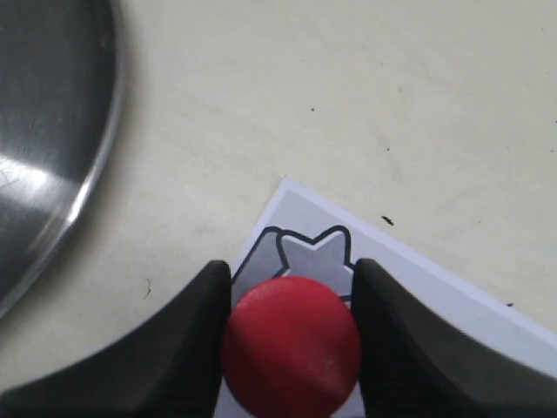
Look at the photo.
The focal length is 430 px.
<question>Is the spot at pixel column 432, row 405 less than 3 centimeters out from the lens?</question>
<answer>no</answer>
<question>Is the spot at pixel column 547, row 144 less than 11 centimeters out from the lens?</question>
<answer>no</answer>
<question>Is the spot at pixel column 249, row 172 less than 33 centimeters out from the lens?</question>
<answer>yes</answer>
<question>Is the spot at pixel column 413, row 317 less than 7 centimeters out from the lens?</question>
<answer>no</answer>
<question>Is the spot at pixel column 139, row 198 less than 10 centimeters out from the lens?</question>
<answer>no</answer>
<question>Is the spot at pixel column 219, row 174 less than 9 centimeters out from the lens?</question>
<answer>no</answer>
